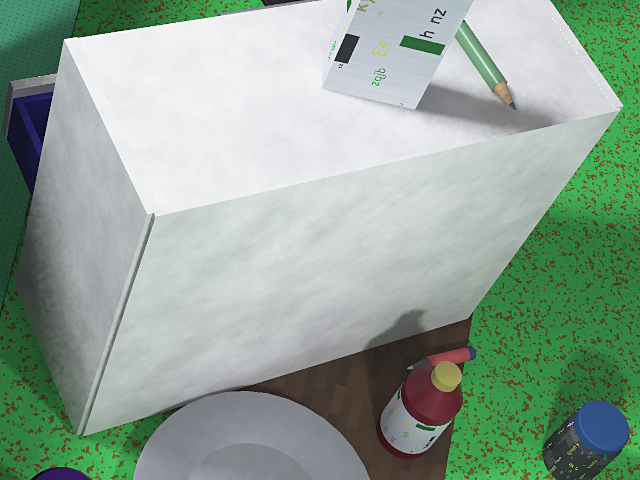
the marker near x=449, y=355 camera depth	5.1 feet
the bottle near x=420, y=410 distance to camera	4.6 feet
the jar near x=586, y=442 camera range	4.8 feet
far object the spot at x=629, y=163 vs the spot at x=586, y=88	The spot at x=629, y=163
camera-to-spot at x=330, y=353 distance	4.9 feet
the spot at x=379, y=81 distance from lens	3.9 feet
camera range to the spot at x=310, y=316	4.5 feet
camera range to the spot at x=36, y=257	4.5 feet
